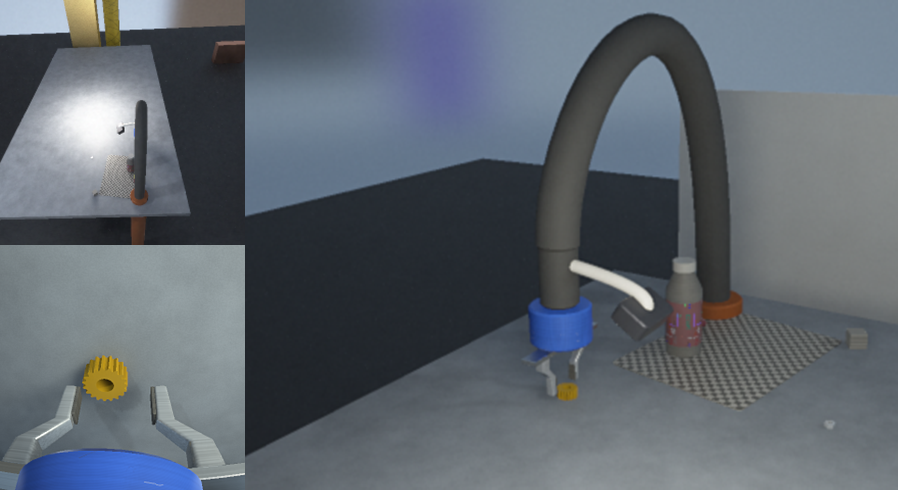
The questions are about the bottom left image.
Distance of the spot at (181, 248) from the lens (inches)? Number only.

4.5

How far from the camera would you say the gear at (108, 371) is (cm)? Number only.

14.6

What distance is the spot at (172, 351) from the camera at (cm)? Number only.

15.1

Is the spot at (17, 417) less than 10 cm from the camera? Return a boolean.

false

